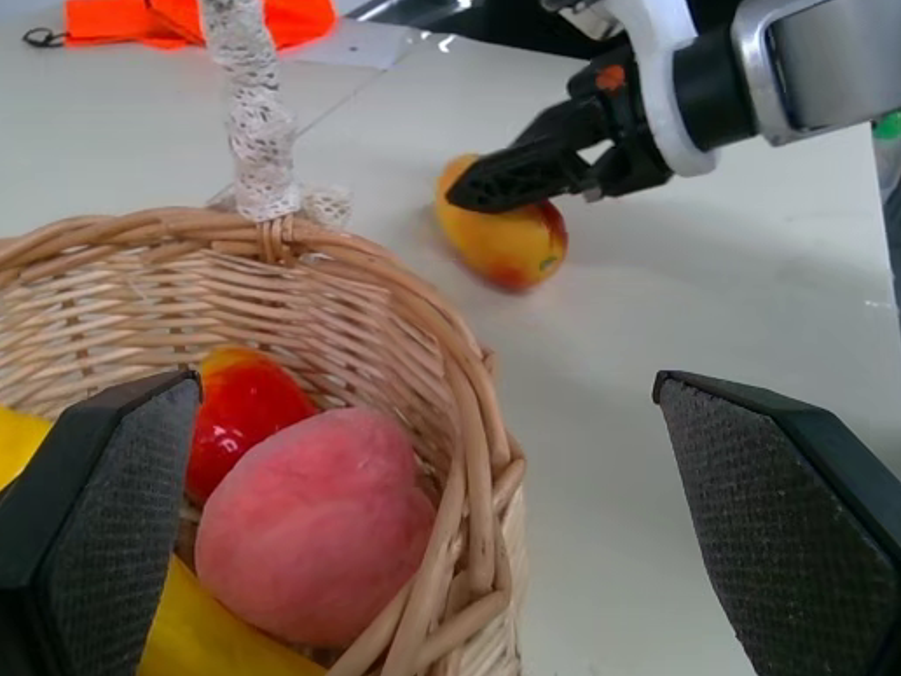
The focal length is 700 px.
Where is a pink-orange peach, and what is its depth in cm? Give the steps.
Location: (313, 523)
Opposite edges: (242, 617), (401, 427)
Size in pixels = sqrt((401 - 242)**2 + (617 - 427)**2) = 248 px
Physical size ~ 6.6 cm
Depth = focal length * physical size / size in pixels = 700 * 6.6 / 248 = 18.6 cm
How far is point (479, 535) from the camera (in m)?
0.127
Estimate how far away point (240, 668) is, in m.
0.174
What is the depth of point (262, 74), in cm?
19.2
